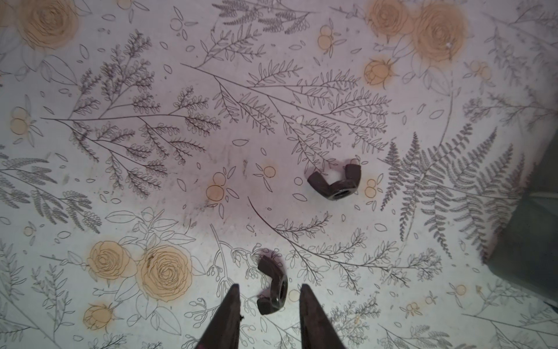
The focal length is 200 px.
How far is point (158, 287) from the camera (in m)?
0.144
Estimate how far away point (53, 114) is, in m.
0.135
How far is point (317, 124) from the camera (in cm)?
14.6
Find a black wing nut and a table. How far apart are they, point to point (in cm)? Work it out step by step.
Black wing nut: pixel (273, 287), depth ≈ 13.7 cm
Table: pixel (151, 181), depth ≈ 14.1 cm
Gap in the image plane ≈ 11.2 cm
Depth gap = 14.1 - 13.7 = 0.4 cm
Distance = √(gap in the image plane² + depth gap²) = √(11.2² + 0.4²) = 11.2 cm
